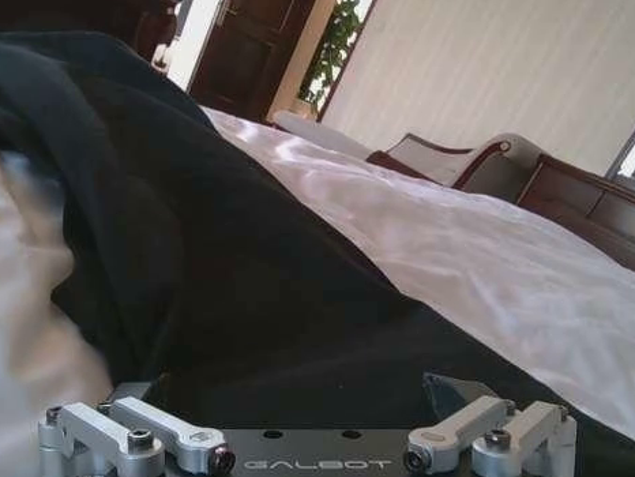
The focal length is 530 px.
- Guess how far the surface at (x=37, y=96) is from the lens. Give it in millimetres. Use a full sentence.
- The depth of the surface at (x=37, y=96) is 340 millimetres.
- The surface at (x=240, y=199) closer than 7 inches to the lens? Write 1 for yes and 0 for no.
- 0
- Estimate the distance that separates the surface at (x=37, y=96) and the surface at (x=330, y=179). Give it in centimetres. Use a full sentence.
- Going straight from the surface at (x=37, y=96) to the surface at (x=330, y=179) covers 37.2 centimetres.
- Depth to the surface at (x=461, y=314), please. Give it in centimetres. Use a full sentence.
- Along the camera's viewing axis, the surface at (x=461, y=314) is 45.8 centimetres out.
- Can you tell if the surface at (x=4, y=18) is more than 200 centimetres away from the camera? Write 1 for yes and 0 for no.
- 1
